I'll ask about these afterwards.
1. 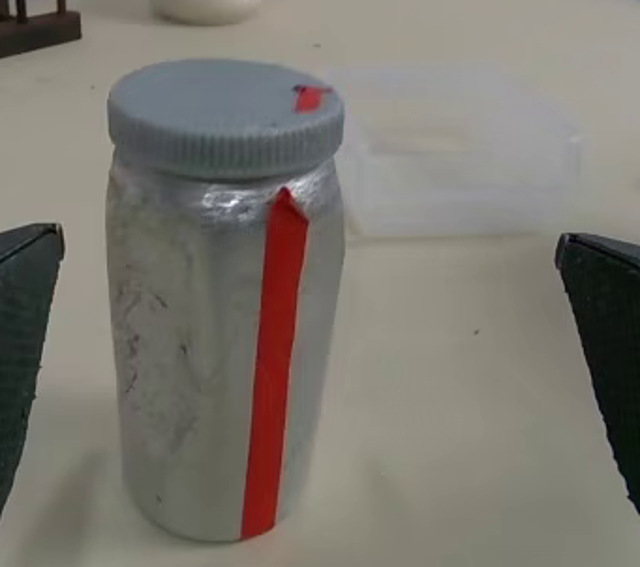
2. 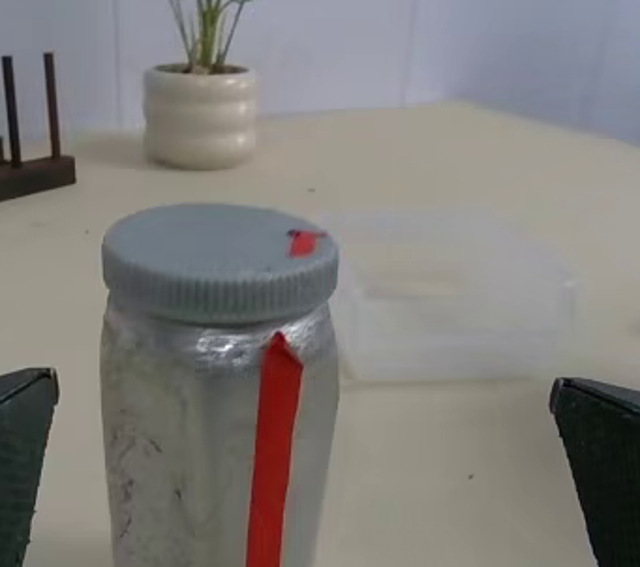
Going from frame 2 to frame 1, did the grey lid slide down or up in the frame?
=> up
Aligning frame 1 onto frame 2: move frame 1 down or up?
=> down
